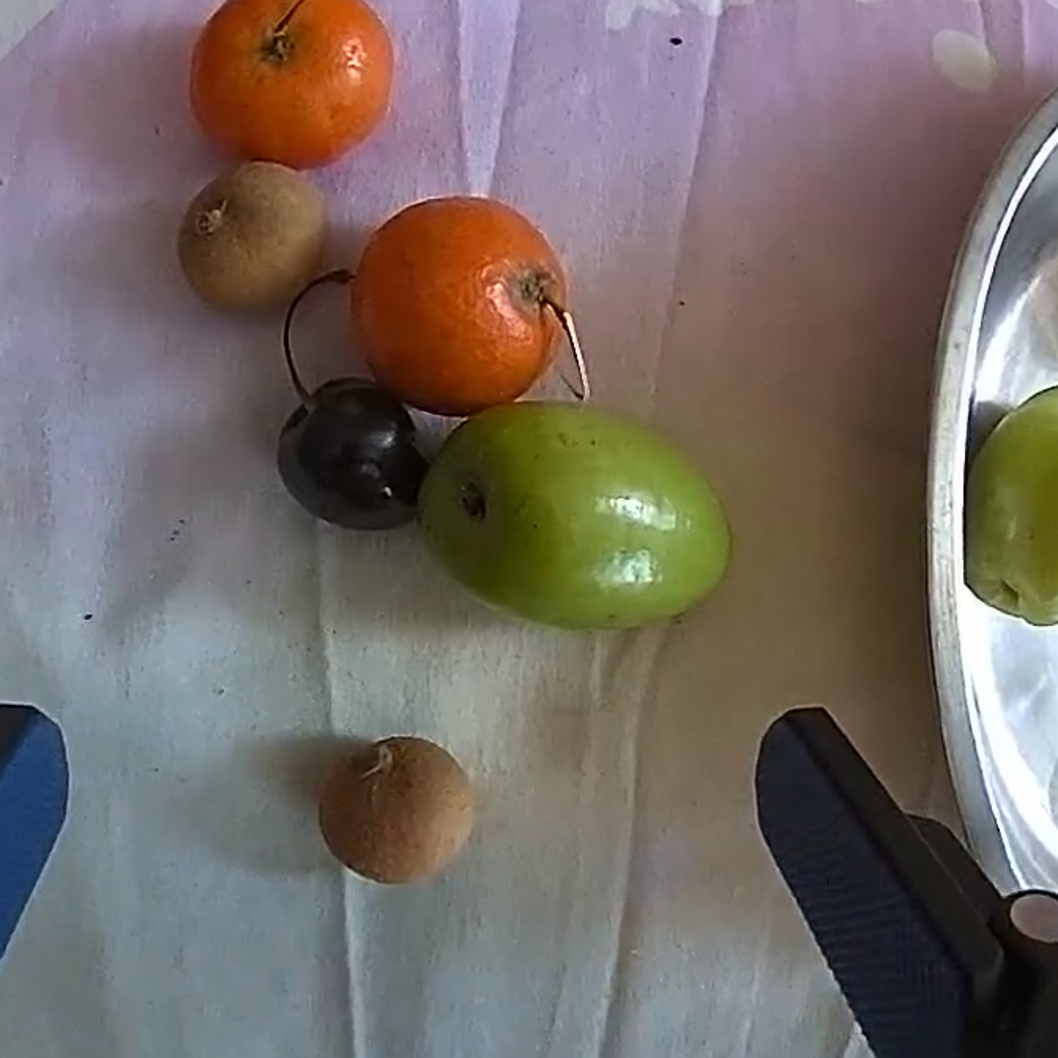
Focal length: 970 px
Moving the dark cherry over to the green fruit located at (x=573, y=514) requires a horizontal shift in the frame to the right.
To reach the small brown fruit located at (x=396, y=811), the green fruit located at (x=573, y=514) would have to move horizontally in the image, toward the left.
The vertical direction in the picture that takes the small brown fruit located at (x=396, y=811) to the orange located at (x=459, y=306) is up.
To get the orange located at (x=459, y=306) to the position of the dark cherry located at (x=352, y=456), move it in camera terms 1.7 cm left, 2.4 cm down and 0.6 cm forward.
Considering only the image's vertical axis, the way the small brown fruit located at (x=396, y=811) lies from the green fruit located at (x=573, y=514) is down.
